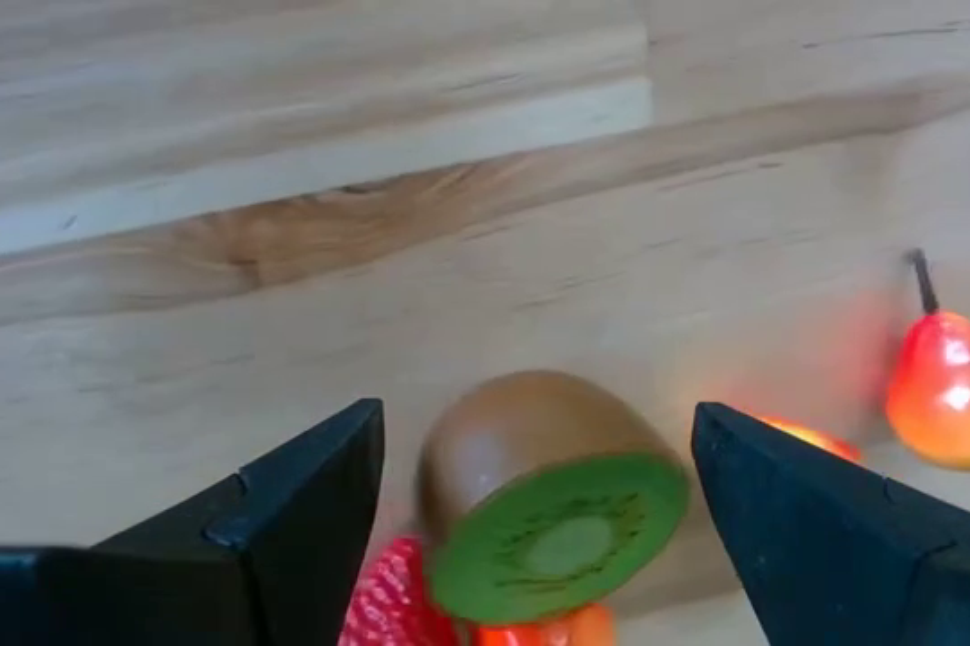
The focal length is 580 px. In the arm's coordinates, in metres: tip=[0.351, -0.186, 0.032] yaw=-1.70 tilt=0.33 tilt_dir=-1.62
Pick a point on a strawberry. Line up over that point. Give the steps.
Strawberry: at (390, 602)
Where the gripper would land: (536, 428)
Offset right in the image ≈ -0.030 m
Offset up in the image ≈ -0.036 m
Image right, in the arm's axes = (cos(yaw), sin(yaw)) = (cos(-1.70), sin(-1.70)) = (-0.129, -0.992)
Image up, in the arm's axes = (-sin(yaw), cos(yaw)) = (0.992, -0.129)
Move = offset right × image right + offset up × image up = -0.030 × (-0.129, -0.992) + (-0.036) × (0.992, -0.129) = (-0.032, 0.034) m
Goal = tip + move = (0.351, -0.186) + (-0.032, 0.034) = (0.319, -0.152) m
Distance to move = √((-0.032)² + 0.034²) = 0.047 m
Lined up before moving (within 0.02 m)? 0.047 ≥ 0.02, so no
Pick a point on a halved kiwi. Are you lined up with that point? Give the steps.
Halved kiwi: at (554, 503)
Where the gripper would land: (536, 428)
Offset right in the image ≈ -0.007 m (measured in the arm's xy plane; from this camera angle, the point appears right of the landing spot)
Offset up in the image ≈ 0.000 m
Image right, in the arm's axes = (cos(yaw), sin(yaw)) = (cos(-1.70), sin(-1.70)) = (-0.129, -0.992)
Image up, in the arm's axes = (-sin(yaw), cos(yaw)) = (0.992, -0.129)
Move = offset right × image right + offset up × image up = -0.007 × (-0.129, -0.992) + 0.000 × (0.992, -0.129) = (0.001, 0.007) m
Goal = tip + move = (0.351, -0.186) + (0.001, 0.007) = (0.352, -0.179) m
Distance to move = √(0.001² + 0.007²) = 0.007 m
Lined up (within 0.02 m)? 0.007 < 0.02, so yes
